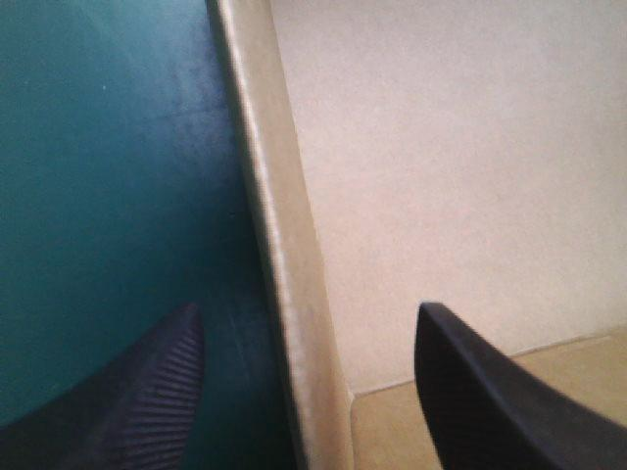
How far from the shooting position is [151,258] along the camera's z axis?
0.198 meters

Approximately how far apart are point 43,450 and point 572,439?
0.224ft

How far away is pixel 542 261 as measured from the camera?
22.3cm

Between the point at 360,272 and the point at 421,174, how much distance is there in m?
0.050

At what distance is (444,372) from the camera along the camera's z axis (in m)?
0.099

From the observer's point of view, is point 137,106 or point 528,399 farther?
point 137,106

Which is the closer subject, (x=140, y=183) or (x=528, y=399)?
(x=528, y=399)

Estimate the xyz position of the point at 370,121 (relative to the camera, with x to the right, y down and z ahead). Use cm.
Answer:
(2.6, -3.8, 20.4)

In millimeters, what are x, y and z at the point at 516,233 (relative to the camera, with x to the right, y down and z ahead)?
(93, 10, 219)

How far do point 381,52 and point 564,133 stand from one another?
3.58 inches

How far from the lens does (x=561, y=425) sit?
0.227 feet

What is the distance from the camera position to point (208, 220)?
0.653 ft

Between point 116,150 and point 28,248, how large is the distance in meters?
0.051

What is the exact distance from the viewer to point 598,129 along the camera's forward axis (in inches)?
8.66

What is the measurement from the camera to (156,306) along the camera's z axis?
20.0cm

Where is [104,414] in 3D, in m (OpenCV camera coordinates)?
(-0.030, 0.030, 0.071)

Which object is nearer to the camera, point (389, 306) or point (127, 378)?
point (127, 378)

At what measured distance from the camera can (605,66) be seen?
0.712 ft

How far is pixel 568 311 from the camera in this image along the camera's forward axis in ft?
0.745

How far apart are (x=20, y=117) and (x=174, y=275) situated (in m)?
0.083

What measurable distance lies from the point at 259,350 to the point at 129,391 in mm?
135
